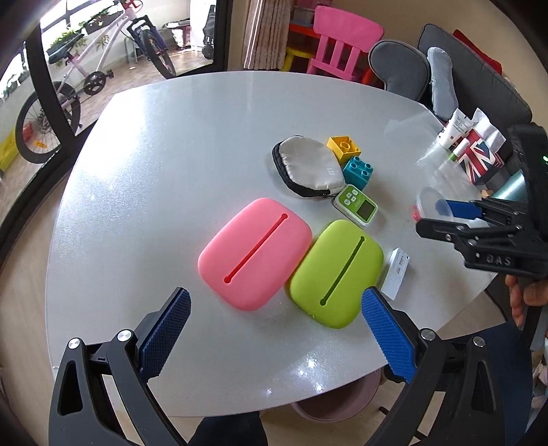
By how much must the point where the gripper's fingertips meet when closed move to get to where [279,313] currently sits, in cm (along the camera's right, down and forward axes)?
(0.3, 3.2, 3.4)

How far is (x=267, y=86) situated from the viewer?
32.6 cm

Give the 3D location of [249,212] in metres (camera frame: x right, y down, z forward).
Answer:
(-0.024, -0.018, 0.184)

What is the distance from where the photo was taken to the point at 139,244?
17.0cm

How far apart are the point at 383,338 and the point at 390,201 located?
8.11 inches

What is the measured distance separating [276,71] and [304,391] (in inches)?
21.24

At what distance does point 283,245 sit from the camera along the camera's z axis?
17.5cm

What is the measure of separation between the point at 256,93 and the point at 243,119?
9.4 cm

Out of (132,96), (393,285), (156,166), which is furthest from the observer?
(132,96)

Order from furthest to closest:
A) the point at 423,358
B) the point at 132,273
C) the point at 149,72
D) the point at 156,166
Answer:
the point at 149,72
the point at 156,166
the point at 132,273
the point at 423,358

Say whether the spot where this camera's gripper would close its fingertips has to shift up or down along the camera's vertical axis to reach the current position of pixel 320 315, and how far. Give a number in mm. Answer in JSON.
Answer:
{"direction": "down", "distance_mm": 31}

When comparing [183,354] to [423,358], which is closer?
[423,358]

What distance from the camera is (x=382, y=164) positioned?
0.888 feet

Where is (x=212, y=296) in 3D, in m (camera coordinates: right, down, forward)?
(-0.053, 0.053, 0.162)

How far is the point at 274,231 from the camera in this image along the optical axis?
0.179m

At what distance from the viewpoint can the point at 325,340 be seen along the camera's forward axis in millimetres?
159

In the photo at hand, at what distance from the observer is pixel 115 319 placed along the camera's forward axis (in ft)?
0.444

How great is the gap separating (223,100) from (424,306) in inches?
15.94

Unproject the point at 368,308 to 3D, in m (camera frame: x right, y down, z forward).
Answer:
(0.050, 0.041, 0.101)

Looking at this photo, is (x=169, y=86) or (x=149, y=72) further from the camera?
(x=149, y=72)

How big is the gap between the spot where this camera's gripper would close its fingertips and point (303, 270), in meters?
0.045

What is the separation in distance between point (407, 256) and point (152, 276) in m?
0.256

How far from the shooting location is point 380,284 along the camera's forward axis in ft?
0.604

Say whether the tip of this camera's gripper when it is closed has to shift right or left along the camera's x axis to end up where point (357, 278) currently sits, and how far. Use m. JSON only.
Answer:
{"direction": "right", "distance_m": 0.070}

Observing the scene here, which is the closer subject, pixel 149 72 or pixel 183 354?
pixel 183 354

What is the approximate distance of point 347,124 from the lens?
30.4 centimetres

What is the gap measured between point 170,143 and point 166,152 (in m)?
0.018
